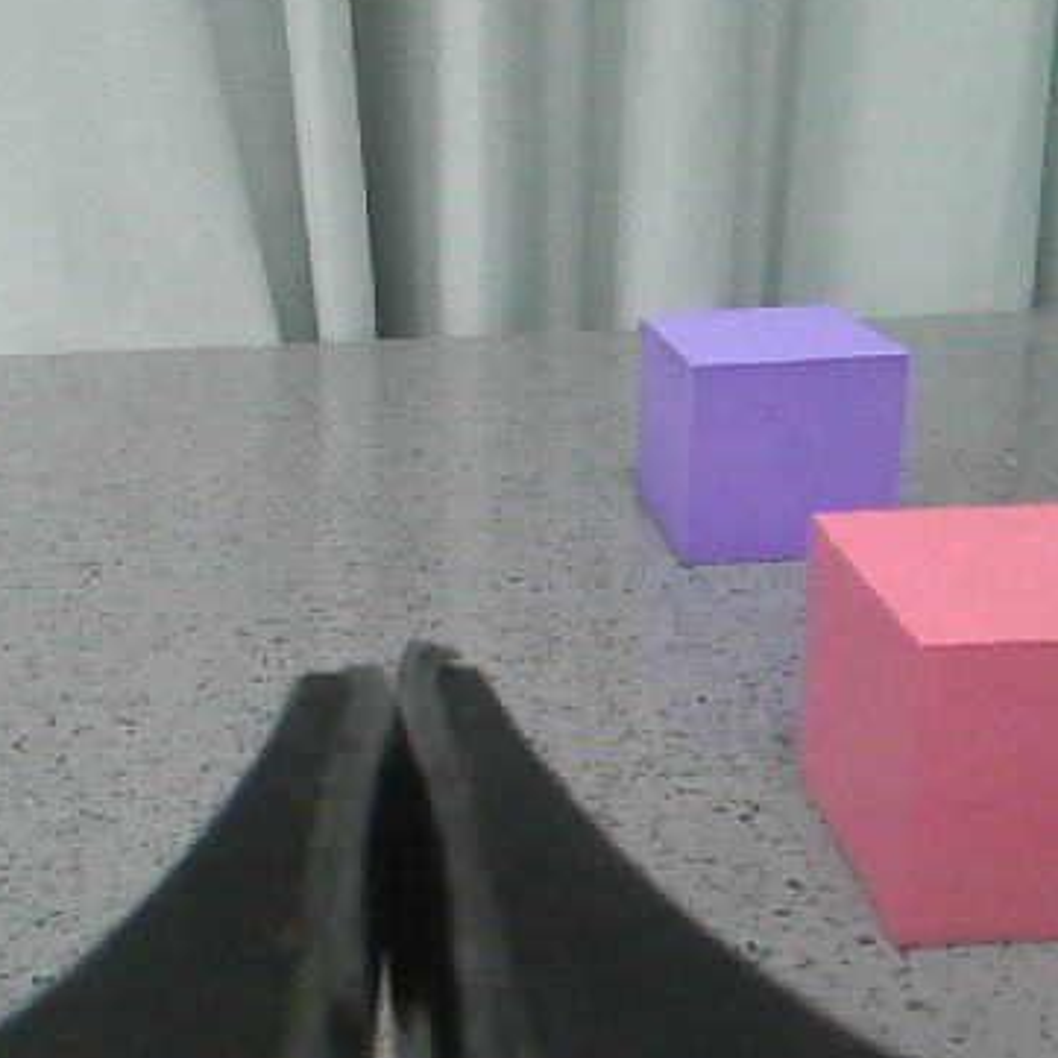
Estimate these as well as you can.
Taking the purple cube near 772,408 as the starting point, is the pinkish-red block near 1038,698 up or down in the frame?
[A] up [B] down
[B]
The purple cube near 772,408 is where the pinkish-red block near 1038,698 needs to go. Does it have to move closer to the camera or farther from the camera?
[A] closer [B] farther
[B]
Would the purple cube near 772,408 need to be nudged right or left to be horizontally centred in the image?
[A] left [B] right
[A]
